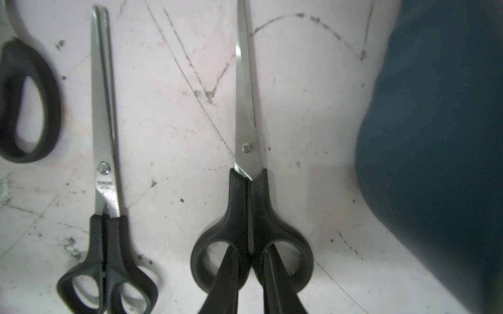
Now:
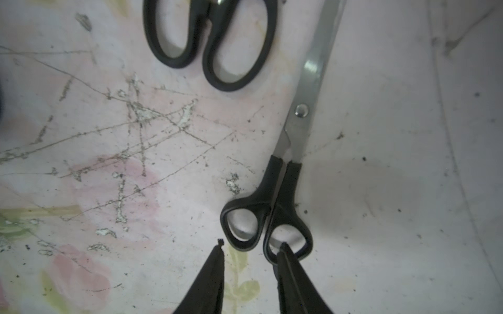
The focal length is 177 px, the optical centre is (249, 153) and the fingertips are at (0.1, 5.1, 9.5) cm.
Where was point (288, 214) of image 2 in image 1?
[124, 271]
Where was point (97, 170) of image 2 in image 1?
out of view
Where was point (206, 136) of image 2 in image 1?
[30, 206]
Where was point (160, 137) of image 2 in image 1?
out of view
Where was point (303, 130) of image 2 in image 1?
[111, 185]
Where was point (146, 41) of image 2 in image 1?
out of view
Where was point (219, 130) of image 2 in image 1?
[42, 198]
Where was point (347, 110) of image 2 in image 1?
[150, 159]
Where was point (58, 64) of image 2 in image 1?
out of view
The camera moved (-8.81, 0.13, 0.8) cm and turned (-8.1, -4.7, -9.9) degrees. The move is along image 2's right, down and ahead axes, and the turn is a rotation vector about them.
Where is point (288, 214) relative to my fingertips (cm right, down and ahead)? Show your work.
In image 1: (124, 271)
Lens distortion: small
Without the rotation = (124, 271) rotated by (8.1, 4.7, 9.9) degrees = (138, 214)
Disparity in x = 138 - 288 = -150 px
Pixels from centre = 138 - 249 = -111 px
Depth = (focal length * move right - pixels from centre * move ahead) / disparity = (177 * (-8.81) - (-111) * 0.8) / (-150) = (-1559.37 - (-88.8)) / (-150) = -1470.57 / (-150) = 9.8 cm
Right of the camera ~ 2.2 cm
Down from the camera ~ 3.1 cm
Offset = (right, down, depth) - fingertips = (2.2, 3.1, 9.8) - (0.1, 5.1, 9.5) = (2.1, -2.0, 0.3) cm
Would the fingertips close on that exact spot? maybe
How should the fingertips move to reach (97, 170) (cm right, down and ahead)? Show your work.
In image 1: out of view, so can't triangulate
Depth ~ 11.6 cm
Right of the camera = (x - centre x) * depth / focal length = (97 - 249) * 11.6 / 177 = -10.0 cm
Down from the camera = (y - centre y) * depth / focal length = (170 - 153) * 11.6 / 177 = 1.1 cm
Offset = (right, down, depth) - fingertips = (-10.0, 1.1, 11.6) - (0.1, 5.1, 9.5) = (-10.1, -4.0, 2.1) cm
Would the fingertips close on that exact spot? no
